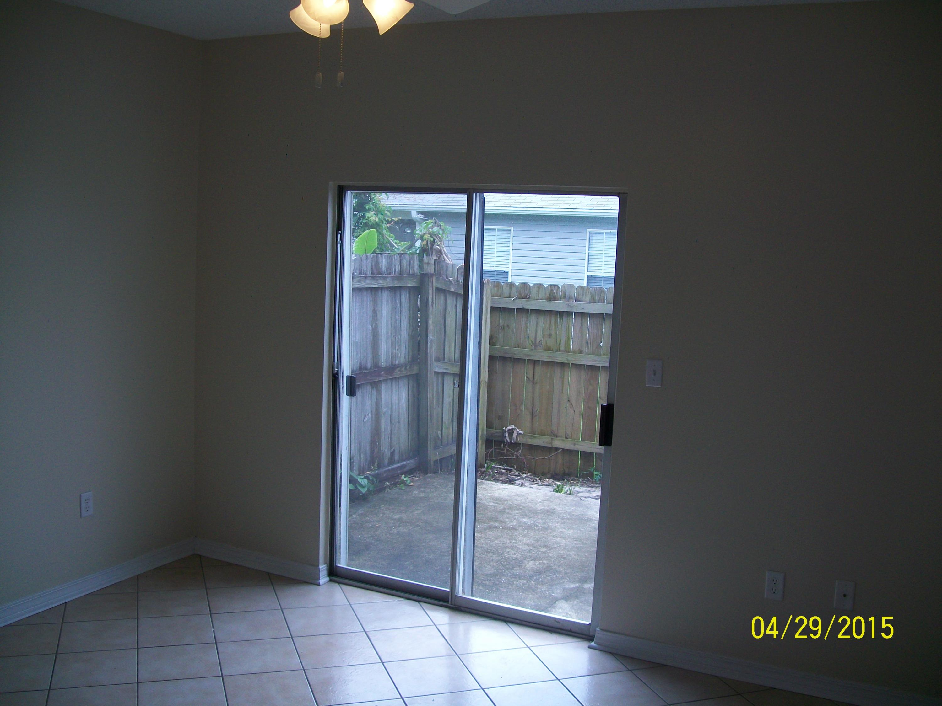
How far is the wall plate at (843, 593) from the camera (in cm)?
360.7
